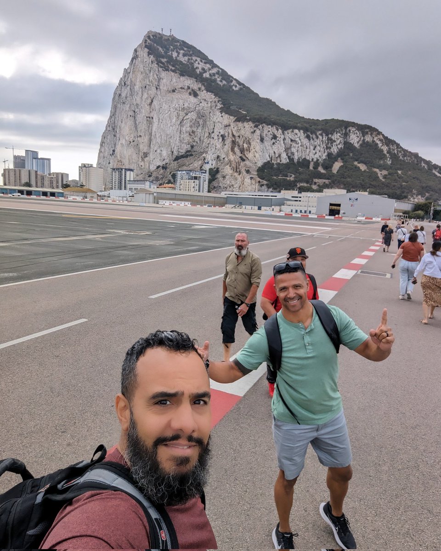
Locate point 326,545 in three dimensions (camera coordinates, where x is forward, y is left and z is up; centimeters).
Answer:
(238, -71, -180)

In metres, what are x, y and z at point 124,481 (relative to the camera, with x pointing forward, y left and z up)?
(1.13, 0.30, -0.65)

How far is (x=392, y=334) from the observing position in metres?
2.42

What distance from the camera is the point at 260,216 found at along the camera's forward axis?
56.9 meters

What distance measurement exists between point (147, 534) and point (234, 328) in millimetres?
4098

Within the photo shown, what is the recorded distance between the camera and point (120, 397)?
132 cm

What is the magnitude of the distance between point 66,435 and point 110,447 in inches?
17.4

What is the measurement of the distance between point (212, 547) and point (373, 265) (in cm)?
1627

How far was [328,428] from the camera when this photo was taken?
245 centimetres

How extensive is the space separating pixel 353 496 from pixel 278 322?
1.57m

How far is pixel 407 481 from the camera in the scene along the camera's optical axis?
2.98 meters

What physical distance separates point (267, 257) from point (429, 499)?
44.1 ft

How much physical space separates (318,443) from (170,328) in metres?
4.08

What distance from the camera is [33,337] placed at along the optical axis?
5.71m

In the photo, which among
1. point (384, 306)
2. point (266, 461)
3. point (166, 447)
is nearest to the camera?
point (166, 447)

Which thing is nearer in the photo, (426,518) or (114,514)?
(114,514)

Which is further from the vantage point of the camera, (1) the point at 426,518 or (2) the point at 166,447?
(1) the point at 426,518

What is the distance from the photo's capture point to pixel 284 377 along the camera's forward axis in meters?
2.49

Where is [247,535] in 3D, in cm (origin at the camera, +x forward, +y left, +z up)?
(239, -18, -174)

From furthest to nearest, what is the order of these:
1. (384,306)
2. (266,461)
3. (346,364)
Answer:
1. (384,306)
2. (346,364)
3. (266,461)

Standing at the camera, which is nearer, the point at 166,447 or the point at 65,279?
the point at 166,447

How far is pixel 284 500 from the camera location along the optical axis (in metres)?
2.41

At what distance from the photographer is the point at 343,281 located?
11.8m
